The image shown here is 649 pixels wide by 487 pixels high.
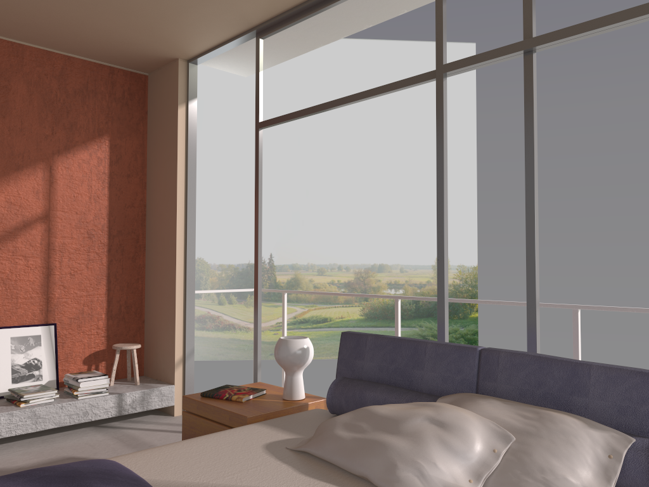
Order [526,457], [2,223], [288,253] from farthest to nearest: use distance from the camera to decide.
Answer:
[288,253] > [2,223] > [526,457]

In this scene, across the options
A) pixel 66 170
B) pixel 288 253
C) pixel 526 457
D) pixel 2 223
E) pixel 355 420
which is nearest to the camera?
pixel 526 457

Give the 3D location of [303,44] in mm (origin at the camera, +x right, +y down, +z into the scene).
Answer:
(-172, -1665, 4695)

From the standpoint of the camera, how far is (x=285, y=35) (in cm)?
453

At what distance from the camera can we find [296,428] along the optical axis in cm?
256

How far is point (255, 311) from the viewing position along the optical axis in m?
4.32

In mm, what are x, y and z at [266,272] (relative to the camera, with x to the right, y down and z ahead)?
(-2252, 1120, 21825)

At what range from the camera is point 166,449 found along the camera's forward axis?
228 centimetres

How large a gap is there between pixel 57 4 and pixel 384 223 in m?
18.8

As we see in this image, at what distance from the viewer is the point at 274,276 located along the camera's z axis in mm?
21845

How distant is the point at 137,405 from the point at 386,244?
18082 millimetres

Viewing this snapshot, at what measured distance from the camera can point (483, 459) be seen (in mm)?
1868

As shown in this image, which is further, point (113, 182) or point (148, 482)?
point (113, 182)

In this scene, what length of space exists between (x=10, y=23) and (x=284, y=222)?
17.7m

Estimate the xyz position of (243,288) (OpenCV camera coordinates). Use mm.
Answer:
(-3126, 1728, 21740)

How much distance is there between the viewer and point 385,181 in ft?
73.3

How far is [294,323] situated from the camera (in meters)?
21.8

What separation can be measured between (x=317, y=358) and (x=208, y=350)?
4225 mm

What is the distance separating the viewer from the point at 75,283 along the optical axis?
193 inches

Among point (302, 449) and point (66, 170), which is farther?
point (66, 170)

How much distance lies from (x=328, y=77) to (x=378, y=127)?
279cm

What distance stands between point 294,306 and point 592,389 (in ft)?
65.6

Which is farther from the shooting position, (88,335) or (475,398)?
(88,335)
